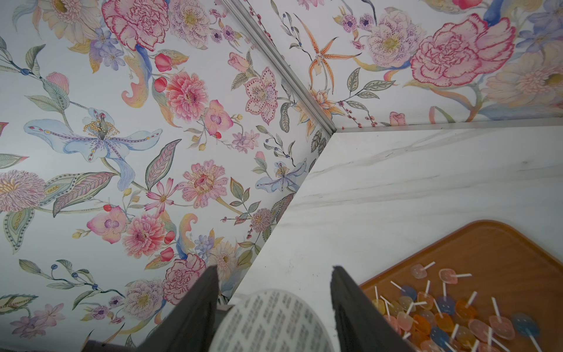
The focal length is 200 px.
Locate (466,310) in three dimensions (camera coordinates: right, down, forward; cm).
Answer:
(27.8, 19.2, 28.6)

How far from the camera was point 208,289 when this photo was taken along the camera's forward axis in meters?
0.081

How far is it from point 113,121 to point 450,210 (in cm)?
80.5

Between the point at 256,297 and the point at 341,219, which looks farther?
the point at 341,219

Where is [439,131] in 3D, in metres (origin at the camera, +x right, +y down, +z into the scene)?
(0.404, -0.085, 0.482)

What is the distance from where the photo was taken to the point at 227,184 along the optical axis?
69.6 cm

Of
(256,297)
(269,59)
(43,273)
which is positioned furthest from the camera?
(269,59)

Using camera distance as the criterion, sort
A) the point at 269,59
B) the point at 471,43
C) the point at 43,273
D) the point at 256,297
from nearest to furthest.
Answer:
the point at 256,297 → the point at 471,43 → the point at 43,273 → the point at 269,59

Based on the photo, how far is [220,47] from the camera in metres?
0.633

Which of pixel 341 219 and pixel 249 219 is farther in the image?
pixel 249 219

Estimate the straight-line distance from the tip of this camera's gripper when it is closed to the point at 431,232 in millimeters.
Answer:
411

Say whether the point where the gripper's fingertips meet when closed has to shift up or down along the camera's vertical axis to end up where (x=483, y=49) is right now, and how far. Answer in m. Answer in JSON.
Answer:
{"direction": "up", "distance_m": 0.247}

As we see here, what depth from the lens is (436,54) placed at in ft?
1.302

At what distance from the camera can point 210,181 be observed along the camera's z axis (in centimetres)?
66.6

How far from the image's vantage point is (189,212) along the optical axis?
64.5 centimetres

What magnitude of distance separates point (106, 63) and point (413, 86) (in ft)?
2.552

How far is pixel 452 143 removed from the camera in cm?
44.2

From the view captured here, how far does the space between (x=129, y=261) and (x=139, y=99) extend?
440 millimetres

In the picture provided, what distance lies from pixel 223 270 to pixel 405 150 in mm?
694

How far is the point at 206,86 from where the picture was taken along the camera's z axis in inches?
24.73

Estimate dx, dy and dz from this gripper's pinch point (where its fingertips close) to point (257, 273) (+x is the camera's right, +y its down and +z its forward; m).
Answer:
(-0.061, 0.273, 0.557)

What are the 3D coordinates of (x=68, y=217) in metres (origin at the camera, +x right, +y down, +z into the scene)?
(-0.532, 0.119, 0.507)

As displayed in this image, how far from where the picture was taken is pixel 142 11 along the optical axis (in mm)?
532

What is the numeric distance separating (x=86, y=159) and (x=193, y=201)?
28.9 centimetres

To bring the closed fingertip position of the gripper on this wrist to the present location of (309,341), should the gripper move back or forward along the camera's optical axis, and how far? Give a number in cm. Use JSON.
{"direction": "back", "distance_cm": 1.8}

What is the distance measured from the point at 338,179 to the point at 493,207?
348 millimetres
